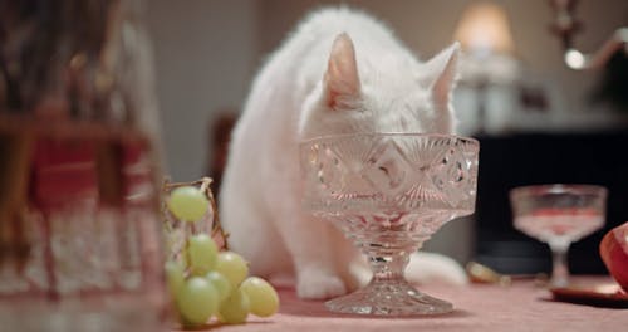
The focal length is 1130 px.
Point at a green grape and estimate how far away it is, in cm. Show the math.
Pixel: (197, 301)
Endpoints: (194, 325), (200, 277)
Apparent span = sqrt((200 - 194)^2 + (325 - 277)^2) = 48 px
True span: about 2.4 cm
Depth = focal length * true span / apparent span = 1130 * 2.4 / 48 = 56.5 cm
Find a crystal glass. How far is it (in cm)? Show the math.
Pixel: (389, 205)
Endpoints: (387, 315), (391, 133)
Apparent span = sqrt((391 - 387)^2 + (315 - 133)^2) = 182 px
True span: about 10.6 cm
Depth = focal length * true span / apparent span = 1130 * 10.6 / 182 = 65.8 cm
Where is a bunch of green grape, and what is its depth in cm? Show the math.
Pixel: (212, 274)
Endpoints: (168, 198), (240, 322)
Apparent span = sqrt((240 - 168)^2 + (322 - 198)^2) = 143 px
True span: about 7.4 cm
Depth = focal length * true span / apparent span = 1130 * 7.4 / 143 = 58.5 cm
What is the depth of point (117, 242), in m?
0.48
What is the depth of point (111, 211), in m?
0.48
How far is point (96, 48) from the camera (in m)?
0.48
